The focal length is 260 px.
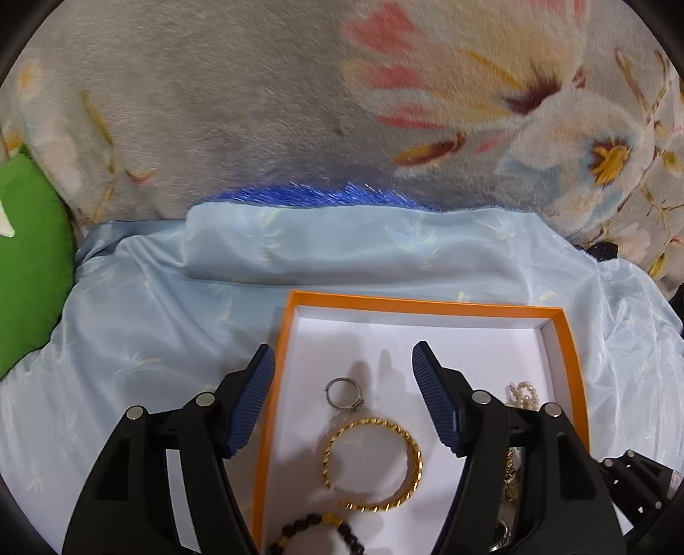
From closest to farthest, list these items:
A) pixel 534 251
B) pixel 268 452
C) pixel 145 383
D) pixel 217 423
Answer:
1. pixel 217 423
2. pixel 268 452
3. pixel 145 383
4. pixel 534 251

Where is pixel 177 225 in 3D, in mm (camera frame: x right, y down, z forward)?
(-162, -51, 220)

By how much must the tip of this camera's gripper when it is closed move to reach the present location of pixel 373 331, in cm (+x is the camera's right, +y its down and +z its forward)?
(2.1, 0.1, 4.1)

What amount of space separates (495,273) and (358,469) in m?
0.166

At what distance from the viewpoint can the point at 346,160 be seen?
7.52 inches

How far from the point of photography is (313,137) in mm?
176

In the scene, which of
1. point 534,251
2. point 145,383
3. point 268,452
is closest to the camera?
point 268,452

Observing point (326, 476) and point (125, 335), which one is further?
point (125, 335)

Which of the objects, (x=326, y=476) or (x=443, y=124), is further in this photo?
(x=443, y=124)

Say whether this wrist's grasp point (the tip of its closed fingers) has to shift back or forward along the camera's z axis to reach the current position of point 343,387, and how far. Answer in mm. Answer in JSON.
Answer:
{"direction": "forward", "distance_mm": 18}

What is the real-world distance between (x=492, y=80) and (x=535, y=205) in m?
0.139

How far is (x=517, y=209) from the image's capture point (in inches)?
7.80

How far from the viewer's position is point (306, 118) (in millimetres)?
162

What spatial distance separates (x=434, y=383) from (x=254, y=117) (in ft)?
0.646

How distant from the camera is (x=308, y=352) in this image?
162mm

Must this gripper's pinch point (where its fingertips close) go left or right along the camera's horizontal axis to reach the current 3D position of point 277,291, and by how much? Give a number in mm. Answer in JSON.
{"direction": "left", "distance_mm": 47}

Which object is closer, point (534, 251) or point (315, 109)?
point (315, 109)

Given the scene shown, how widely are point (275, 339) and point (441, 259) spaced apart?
0.128 m

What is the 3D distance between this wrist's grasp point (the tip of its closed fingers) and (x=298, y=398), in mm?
47

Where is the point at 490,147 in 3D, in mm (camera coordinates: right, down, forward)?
(119, -103, 167)

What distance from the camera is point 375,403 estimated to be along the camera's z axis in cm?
14.3

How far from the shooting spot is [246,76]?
12.9 centimetres

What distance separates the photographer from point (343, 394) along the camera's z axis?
0.478 ft

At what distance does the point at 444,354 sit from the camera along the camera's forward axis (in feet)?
0.532

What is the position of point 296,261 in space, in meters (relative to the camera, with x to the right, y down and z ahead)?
(-0.030, -0.011, 0.174)

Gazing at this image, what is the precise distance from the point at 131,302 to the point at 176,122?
0.505ft
